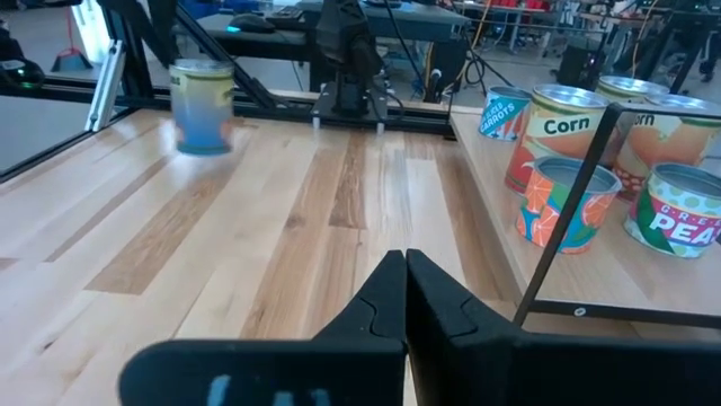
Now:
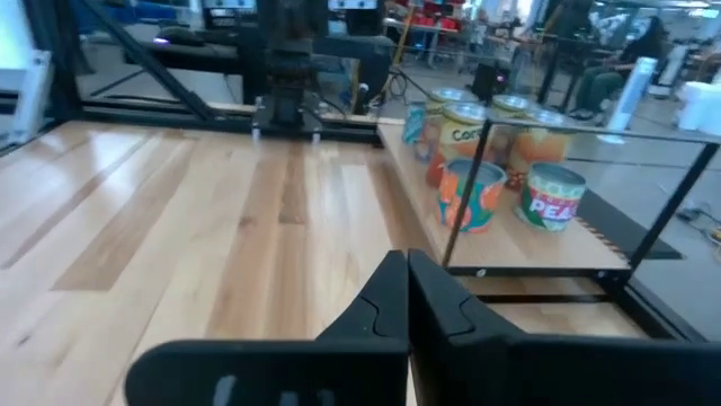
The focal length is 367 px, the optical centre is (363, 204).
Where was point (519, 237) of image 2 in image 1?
[634, 263]
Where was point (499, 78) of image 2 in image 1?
[592, 61]
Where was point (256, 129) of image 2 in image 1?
[316, 117]
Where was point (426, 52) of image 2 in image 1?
[507, 35]
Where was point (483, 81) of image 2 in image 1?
[572, 66]
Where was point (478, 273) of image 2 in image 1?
[576, 312]
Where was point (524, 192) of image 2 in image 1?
[642, 202]
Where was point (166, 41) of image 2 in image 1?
[237, 29]
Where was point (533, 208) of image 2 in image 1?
[655, 225]
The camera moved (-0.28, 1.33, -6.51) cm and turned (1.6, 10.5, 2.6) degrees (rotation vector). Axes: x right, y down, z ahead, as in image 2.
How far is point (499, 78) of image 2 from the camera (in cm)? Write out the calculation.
In image 1: (592, 61)
Lens distortion: small
Corrected for the turn = (592, 61) rotated by (-1.6, -10.5, -2.6) degrees = (500, 77)
Disparity in x = 500 - 499 = 1 px, too small to triangulate
Depth ≈ 423.7 cm
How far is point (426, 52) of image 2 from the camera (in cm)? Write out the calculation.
In image 1: (507, 35)
Lens distortion: small
Corrected for the turn = (507, 35) rotated by (-1.6, -10.5, -2.6) degrees = (426, 51)
Disparity in y = 51 - 52 = -1 px, too small to triangulate
Depth ≈ 436.6 cm
